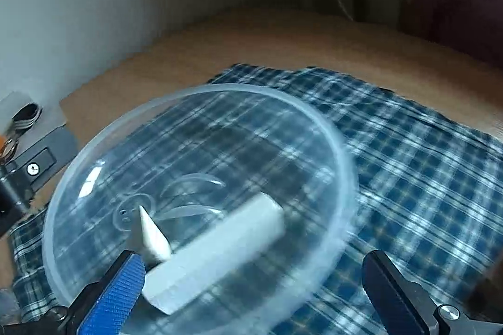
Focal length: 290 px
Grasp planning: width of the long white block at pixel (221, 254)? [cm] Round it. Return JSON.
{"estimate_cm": 3}
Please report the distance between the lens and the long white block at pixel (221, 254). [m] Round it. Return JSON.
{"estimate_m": 0.16}
